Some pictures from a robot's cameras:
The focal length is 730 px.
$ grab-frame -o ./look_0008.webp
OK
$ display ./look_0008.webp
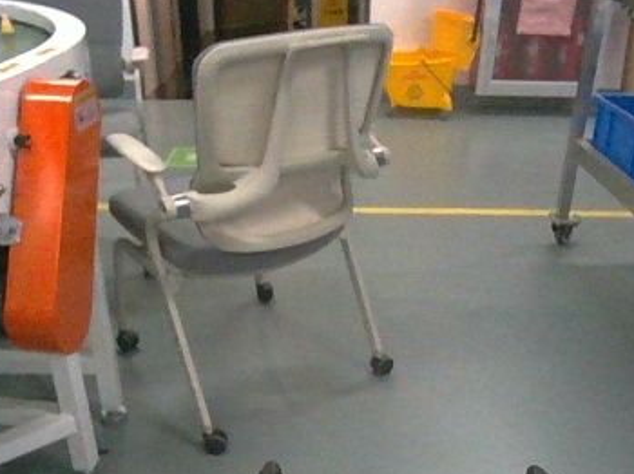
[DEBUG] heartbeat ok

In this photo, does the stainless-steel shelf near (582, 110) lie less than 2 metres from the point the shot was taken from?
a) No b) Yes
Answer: a) No
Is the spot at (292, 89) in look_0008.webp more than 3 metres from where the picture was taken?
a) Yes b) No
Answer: b) No
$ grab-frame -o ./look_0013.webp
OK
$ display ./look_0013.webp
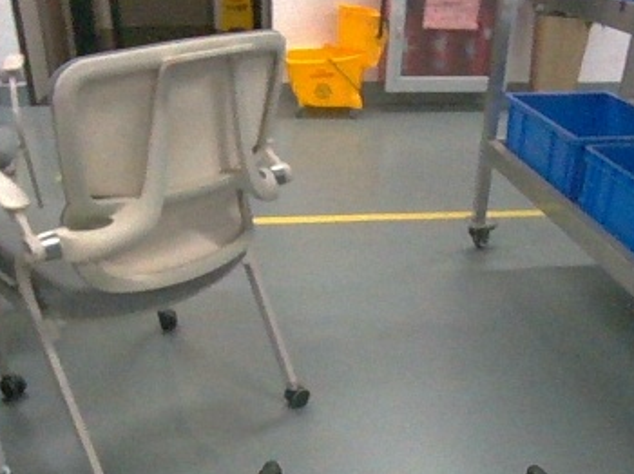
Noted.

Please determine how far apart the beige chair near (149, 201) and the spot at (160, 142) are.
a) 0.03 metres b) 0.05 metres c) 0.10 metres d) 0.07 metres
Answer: c) 0.10 metres
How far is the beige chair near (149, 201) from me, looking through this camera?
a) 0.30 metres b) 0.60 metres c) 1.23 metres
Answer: c) 1.23 metres
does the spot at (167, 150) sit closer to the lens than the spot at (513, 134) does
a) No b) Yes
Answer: b) Yes
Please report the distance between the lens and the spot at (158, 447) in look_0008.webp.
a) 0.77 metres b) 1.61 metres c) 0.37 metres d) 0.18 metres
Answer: b) 1.61 metres
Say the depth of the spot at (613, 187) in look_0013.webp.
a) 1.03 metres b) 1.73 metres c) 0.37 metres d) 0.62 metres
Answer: b) 1.73 metres
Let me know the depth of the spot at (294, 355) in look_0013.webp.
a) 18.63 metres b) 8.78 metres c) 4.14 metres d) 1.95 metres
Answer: d) 1.95 metres
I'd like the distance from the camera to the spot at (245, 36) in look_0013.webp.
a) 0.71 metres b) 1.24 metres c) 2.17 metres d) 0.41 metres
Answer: b) 1.24 metres
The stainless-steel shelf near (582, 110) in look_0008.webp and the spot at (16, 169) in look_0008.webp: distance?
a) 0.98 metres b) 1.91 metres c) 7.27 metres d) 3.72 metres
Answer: b) 1.91 metres
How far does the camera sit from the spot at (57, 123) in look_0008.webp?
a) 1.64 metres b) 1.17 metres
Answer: b) 1.17 metres
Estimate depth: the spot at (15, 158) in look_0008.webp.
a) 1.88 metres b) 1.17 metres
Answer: b) 1.17 metres
